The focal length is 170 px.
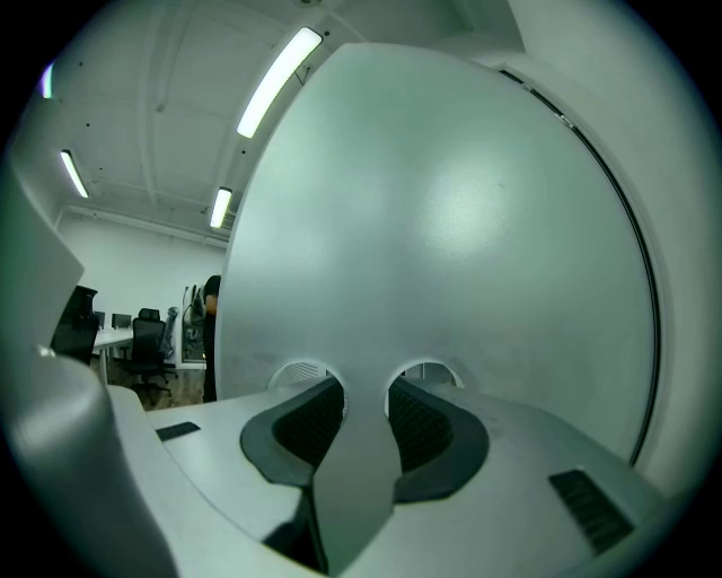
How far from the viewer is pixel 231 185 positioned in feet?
8.629

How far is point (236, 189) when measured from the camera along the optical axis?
2738 millimetres

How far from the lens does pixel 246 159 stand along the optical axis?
216.7 cm
